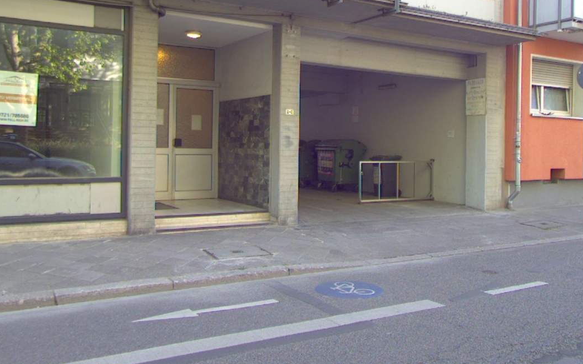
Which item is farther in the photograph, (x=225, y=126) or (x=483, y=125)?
(x=483, y=125)

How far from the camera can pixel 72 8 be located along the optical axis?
24.9ft

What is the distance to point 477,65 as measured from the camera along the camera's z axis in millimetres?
12159

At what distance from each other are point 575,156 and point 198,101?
937 centimetres

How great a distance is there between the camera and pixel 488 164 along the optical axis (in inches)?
486

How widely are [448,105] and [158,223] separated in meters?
7.73

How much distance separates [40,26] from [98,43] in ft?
5.25

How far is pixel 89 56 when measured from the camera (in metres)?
9.71

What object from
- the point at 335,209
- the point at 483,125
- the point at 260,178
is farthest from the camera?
the point at 483,125

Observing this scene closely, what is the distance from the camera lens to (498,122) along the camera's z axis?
1237 centimetres

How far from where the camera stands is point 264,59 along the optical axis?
9590mm

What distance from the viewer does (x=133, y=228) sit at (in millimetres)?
8167

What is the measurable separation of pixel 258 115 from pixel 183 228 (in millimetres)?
2480

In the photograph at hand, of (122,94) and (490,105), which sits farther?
(490,105)

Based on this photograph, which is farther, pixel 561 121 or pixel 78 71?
pixel 561 121

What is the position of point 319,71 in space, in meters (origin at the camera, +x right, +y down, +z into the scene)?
(0.80, -3.14, 15.95)

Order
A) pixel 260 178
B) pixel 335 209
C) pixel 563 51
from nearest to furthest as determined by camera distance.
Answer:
pixel 260 178 → pixel 335 209 → pixel 563 51

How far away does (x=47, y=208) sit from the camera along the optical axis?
25.2 ft

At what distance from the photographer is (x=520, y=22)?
1233 centimetres

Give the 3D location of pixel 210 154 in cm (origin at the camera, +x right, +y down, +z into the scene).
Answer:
(-172, -57, 1146)

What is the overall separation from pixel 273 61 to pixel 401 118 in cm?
603

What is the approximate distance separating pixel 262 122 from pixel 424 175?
5.71 m

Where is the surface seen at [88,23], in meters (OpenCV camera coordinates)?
(-2.93, -2.20, 7.68)
